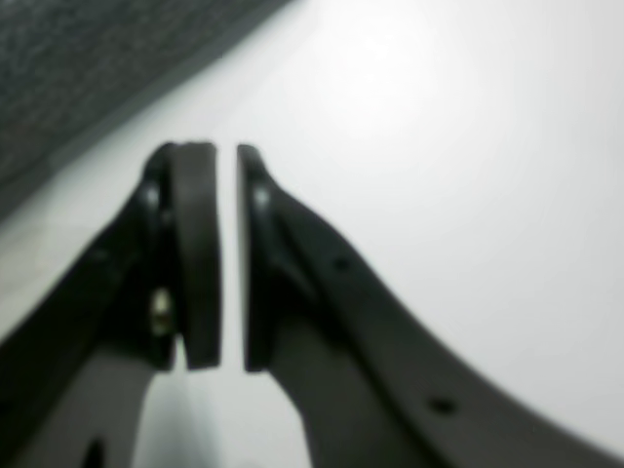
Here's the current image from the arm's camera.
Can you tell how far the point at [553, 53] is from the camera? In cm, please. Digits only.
20.4
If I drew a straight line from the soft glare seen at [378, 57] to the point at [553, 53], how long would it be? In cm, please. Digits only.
6.1
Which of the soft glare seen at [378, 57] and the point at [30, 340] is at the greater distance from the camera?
soft glare seen at [378, 57]
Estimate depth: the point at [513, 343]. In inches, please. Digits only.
7.0
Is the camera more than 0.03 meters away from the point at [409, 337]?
Yes.
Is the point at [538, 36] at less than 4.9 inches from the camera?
No.
